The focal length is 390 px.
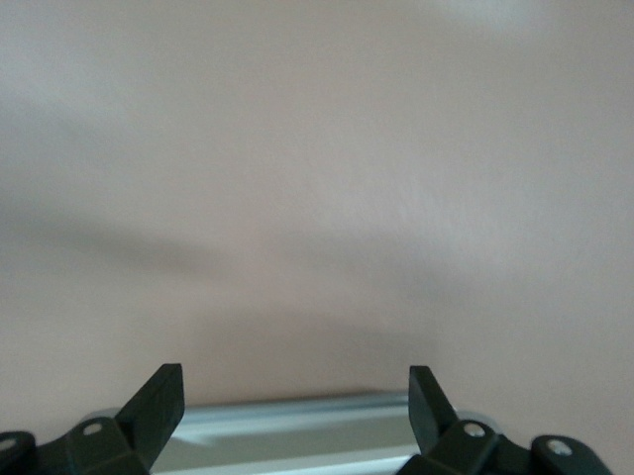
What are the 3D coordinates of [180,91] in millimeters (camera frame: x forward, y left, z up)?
(278, 102, 110)

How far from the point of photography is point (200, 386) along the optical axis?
31.9 centimetres

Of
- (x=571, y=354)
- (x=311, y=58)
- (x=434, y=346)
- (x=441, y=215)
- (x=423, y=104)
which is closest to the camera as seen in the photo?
(x=311, y=58)

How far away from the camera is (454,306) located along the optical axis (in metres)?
0.364

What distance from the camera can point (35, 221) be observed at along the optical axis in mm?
271

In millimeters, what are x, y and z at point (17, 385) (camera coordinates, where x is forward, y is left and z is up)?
(286, 228, -108)

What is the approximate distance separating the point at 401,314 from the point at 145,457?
26.5 centimetres

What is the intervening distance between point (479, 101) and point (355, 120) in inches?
4.59

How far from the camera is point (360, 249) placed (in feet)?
1.087

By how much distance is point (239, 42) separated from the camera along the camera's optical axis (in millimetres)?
281

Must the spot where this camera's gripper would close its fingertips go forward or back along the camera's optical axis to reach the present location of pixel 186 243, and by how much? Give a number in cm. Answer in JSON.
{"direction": "forward", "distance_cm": 13.3}

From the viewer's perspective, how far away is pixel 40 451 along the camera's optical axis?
0.102m

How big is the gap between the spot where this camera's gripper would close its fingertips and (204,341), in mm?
173

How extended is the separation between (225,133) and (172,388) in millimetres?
203

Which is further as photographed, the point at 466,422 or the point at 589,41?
the point at 589,41

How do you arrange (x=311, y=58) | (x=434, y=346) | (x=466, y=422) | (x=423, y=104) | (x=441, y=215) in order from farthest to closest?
(x=434, y=346), (x=441, y=215), (x=423, y=104), (x=311, y=58), (x=466, y=422)

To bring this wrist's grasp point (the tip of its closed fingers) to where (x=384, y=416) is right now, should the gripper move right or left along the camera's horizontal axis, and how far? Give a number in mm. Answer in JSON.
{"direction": "right", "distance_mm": 67}

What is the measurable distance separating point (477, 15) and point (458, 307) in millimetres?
257

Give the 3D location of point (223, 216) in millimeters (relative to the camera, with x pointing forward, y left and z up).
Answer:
(300, 76, 20)

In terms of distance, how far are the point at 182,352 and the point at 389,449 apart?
0.579 ft

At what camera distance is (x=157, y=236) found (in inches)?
11.47

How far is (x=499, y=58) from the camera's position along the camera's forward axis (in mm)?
332

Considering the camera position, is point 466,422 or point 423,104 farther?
point 423,104

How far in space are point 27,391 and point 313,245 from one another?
24.5 centimetres

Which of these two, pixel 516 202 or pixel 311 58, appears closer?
pixel 311 58

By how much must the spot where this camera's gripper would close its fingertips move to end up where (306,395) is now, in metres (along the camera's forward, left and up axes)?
(0.179, 0.002, -0.076)

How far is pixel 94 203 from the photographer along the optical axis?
0.278m
